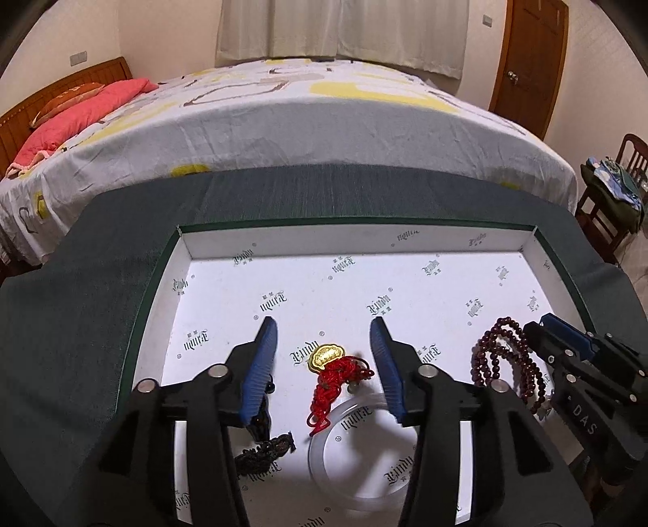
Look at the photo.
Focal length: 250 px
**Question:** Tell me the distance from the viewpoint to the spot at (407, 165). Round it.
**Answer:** ~14 in

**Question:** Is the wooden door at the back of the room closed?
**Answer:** Yes, it's closed.

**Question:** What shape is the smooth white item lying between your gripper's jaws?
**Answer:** It is a round ring with an open centre.

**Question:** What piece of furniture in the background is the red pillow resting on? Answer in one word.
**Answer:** Bed

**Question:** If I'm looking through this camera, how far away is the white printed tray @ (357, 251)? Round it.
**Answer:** ~8 in

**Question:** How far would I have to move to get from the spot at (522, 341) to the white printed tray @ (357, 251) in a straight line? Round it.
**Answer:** ~6 in

